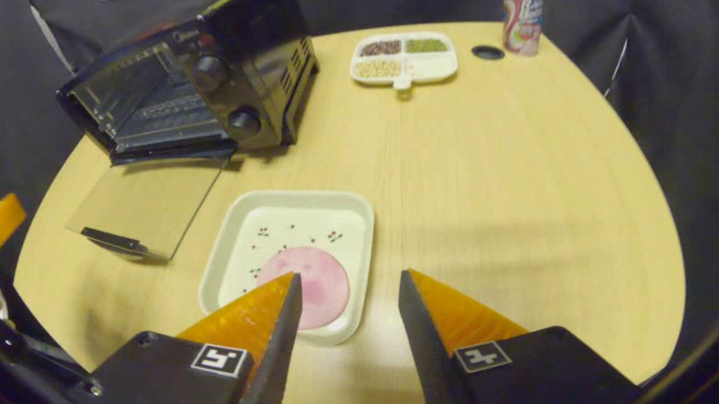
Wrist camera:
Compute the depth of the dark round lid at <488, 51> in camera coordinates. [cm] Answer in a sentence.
The dark round lid at <488, 51> sits 35.9 cm from the camera.

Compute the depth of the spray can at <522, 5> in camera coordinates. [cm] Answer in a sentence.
The spray can at <522, 5> sits 26.8 cm from the camera.

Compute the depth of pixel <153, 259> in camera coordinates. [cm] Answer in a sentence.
Pixel <153, 259> sits 26.9 cm from the camera.

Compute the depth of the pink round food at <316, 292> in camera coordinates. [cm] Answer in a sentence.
The pink round food at <316, 292> sits 22.2 cm from the camera.

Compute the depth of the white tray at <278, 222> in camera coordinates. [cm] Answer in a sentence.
The white tray at <278, 222> sits 26.9 cm from the camera.

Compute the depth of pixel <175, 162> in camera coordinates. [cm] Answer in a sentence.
Pixel <175, 162> sits 35.8 cm from the camera.

